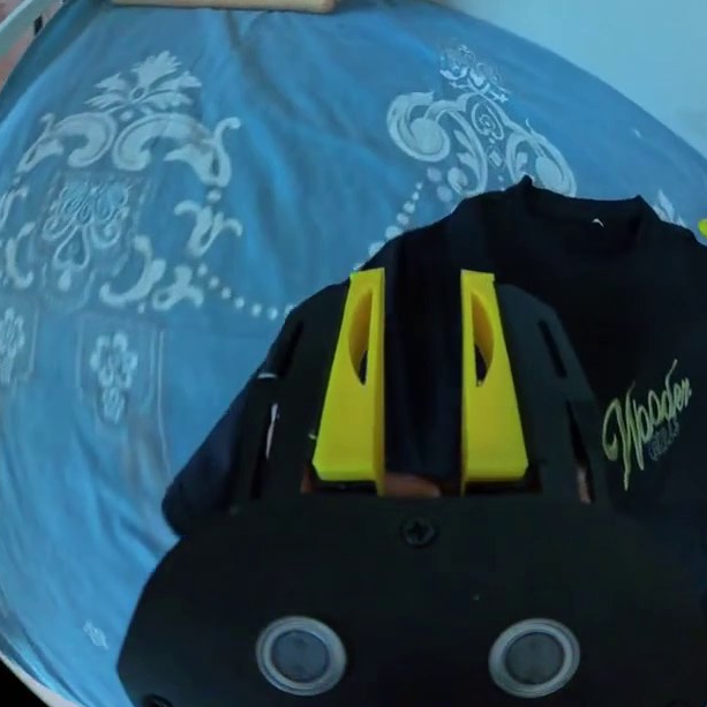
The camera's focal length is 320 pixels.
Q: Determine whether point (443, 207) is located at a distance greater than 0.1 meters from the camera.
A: Yes
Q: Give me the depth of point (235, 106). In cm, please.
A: 27.6 centimeters.
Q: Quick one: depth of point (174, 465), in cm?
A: About 23.8 centimeters.
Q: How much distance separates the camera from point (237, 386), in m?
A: Its depth is about 0.253 meters.
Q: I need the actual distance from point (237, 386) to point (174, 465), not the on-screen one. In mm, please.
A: I get 83 millimeters.
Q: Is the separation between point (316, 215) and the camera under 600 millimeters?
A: Yes
